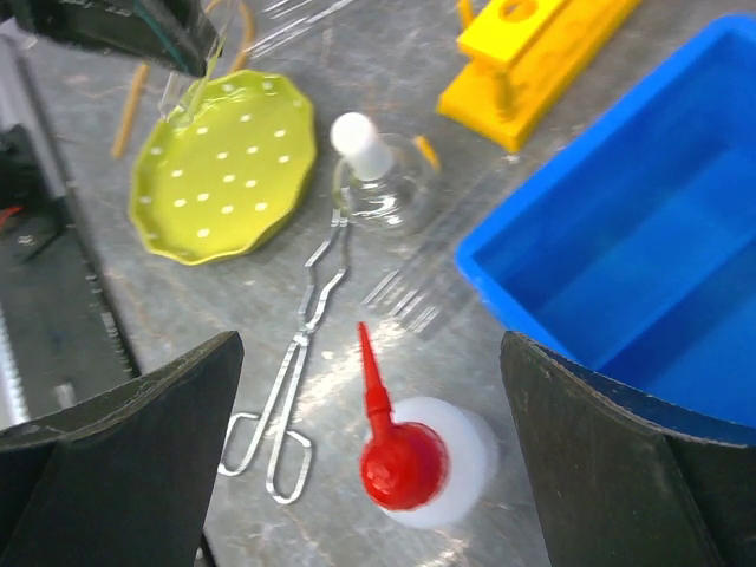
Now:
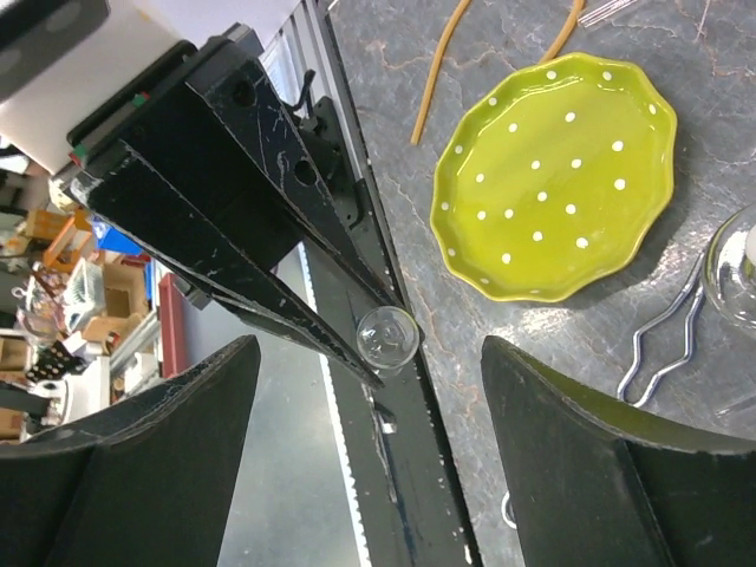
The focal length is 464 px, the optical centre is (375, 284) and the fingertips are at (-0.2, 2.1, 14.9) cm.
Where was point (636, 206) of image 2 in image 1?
[295, 171]
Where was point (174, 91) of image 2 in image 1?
out of view
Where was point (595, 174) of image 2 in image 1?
[267, 155]
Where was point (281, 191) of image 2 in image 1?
out of view
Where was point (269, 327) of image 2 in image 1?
out of view
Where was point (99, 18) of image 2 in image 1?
out of view
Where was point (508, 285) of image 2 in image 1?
[204, 251]
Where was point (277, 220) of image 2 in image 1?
out of view
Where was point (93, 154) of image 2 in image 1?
out of view
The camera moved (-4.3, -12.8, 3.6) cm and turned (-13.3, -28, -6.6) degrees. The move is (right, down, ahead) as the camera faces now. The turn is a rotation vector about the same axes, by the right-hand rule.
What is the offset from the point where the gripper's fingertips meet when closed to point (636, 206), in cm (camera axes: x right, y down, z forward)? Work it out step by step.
In image 1: (295, 171)
Lens distortion: small
With the camera's turn undone = (295, 171) rotated by (13.3, 28, 6.6) degrees = (555, 42)
Shift in y = 42 - 206 = -164 px
Pixels from centre = 42 - 284 = -242 px
Depth = (focal length * move down - pixels from centre * move ahead) / shift = (464 * (-12.8) - (-242) * 3.6) / (-164) = (-5939.2 - (-871.2)) / (-164) = -5068 / (-164) = 30.9 cm
Right of the camera ≈ 17.5 cm
Down from the camera ≈ -5.3 cm
Offset = (right, down, depth) - fingertips = (17.5, -5.3, 30.9) - (-0.2, 2.1, 14.9) = (17.7, -7.4, 16.0) cm
Between the fingers? no
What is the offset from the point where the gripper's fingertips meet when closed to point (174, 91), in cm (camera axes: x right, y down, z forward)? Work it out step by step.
In image 1: out of view, so can't triangulate
Estimated depth ≈ 14.0 cm
Right of the camera ≈ -6.2 cm
Down from the camera ≈ -5.9 cm
Offset = (right, down, depth) - fingertips = (-6.2, -5.9, 14.0) - (-0.2, 2.1, 14.9) = (-6.0, -8.0, -0.9) cm
Between the fingers? no
